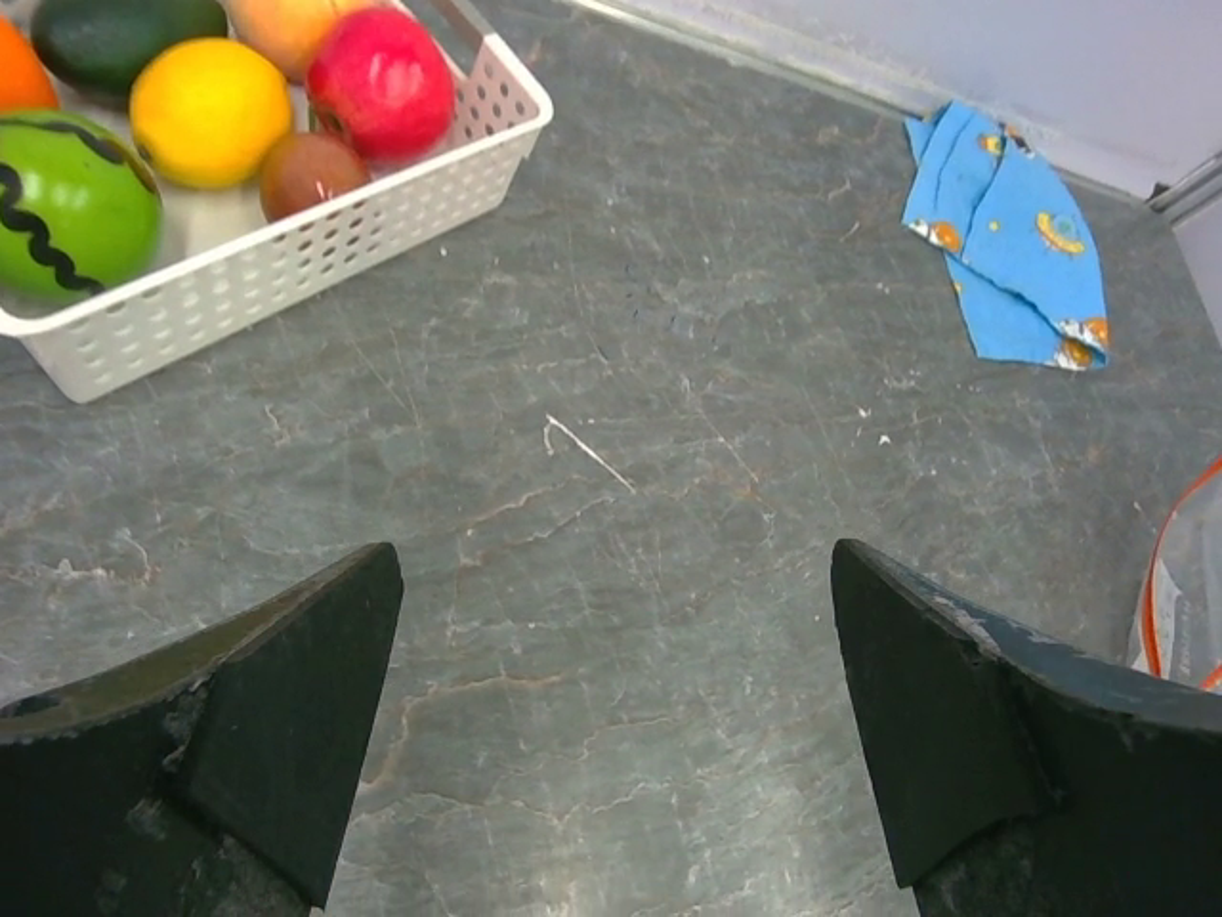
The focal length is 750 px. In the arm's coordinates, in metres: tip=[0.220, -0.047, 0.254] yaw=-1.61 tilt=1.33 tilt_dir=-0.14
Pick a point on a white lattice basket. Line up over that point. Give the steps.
White lattice basket: at (231, 268)
Going straight down, the gripper lands at: (422, 695)
Gap right in the image: about -0.112 m
Gap up in the image: about 0.172 m
Image right, in the arm's axes = (cos(yaw), sin(yaw)) = (cos(-1.61), sin(-1.61)) = (-0.039, -0.999)
Image up, in the arm's axes = (-sin(yaw), cos(yaw)) = (0.999, -0.039)
Move = gap right * image right + gap up * image up = -0.112 * (-0.039, -0.999) + 0.172 * (0.999, -0.039) = (0.176, 0.105) m
New position = tip + move = (0.220, -0.047) + (0.176, 0.105) = (0.396, 0.058) m
Length of the move = sqrt(0.176^2 + 0.105^2) = 0.205 m
Lined up before moving (within 0.02 m)? 0.205 >= 0.02, so no
